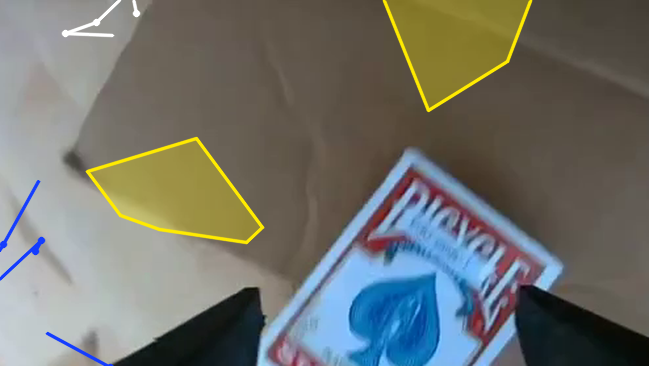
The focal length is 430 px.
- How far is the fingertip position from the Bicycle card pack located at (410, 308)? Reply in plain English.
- I estimate 4 centimetres.
